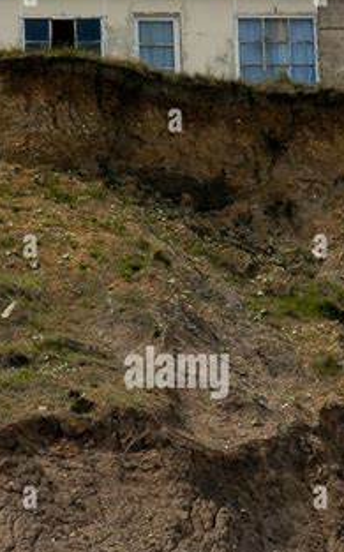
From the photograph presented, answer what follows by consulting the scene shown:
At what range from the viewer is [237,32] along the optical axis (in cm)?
3616

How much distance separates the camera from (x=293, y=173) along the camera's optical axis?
34130 millimetres

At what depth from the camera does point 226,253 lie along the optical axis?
108 feet

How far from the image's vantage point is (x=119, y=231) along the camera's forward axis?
31.7 metres

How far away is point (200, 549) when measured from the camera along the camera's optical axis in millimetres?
26534

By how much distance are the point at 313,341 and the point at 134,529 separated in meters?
5.30

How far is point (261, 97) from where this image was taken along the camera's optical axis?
113 ft

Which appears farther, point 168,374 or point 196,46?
point 196,46

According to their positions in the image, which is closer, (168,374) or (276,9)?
(168,374)

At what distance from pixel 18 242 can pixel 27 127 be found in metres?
2.67

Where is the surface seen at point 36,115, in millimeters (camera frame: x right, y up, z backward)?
(-1801, 2125, -33427)

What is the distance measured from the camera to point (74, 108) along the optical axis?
33.5 m

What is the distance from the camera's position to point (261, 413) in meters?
29.0

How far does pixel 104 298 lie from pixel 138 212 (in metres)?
2.77

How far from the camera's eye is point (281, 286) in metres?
32.3

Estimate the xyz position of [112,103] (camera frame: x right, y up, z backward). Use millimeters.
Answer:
(-802, 2308, -33717)

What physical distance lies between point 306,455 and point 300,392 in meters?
1.28

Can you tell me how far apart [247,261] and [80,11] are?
17.2ft

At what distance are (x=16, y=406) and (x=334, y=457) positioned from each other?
12.7 feet

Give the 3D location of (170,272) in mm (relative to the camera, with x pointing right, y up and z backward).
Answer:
(-22, 43, -30990)
